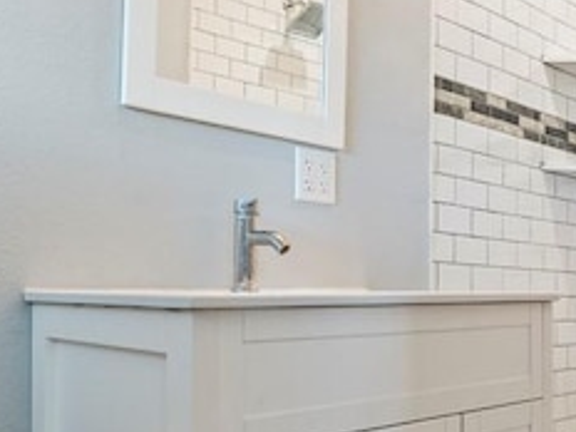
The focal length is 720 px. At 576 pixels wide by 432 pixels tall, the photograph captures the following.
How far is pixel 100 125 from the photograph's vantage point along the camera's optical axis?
134 cm

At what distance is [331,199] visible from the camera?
5.75ft

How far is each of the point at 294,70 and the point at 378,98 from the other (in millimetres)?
288

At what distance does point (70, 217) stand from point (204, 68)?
44cm

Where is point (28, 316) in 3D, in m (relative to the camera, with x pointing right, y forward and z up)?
(-0.45, 1.21, -0.17)

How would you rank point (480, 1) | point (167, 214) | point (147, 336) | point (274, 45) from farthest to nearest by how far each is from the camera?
point (480, 1) > point (274, 45) > point (167, 214) > point (147, 336)

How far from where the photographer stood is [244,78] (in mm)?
1593

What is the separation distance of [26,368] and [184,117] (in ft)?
1.89

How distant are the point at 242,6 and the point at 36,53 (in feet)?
1.68

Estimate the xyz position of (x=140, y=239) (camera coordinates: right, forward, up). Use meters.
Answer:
(-0.28, 1.37, -0.05)

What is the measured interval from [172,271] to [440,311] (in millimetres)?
519

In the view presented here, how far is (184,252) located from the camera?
144cm

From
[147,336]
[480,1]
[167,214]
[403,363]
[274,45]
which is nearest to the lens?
[147,336]

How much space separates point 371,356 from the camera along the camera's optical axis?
1.11 meters

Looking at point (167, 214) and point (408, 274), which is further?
point (408, 274)

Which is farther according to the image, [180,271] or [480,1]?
[480,1]

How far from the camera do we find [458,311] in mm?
1280

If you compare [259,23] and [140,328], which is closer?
[140,328]

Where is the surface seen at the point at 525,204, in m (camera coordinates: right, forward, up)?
(0.73, 2.32, 0.02)

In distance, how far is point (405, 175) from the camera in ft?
6.36

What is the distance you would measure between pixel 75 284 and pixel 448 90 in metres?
1.25

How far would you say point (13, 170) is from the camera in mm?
1215

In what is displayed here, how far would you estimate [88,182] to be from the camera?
51.5 inches
